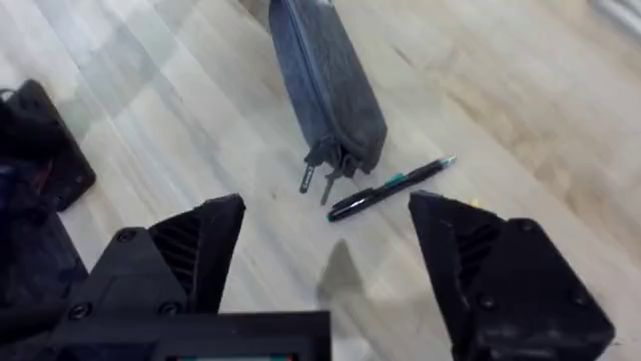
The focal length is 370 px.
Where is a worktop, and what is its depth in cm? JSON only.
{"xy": [521, 110], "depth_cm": 36.7}
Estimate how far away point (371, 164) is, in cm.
37.3
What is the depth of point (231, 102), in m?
0.450
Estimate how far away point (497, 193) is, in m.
0.357
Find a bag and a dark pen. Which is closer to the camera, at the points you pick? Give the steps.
Bag: at (326, 81), depth ≈ 32.2 cm
Dark pen: at (390, 188), depth ≈ 37.5 cm
Comparison: 32.2 < 37.5
Answer: bag
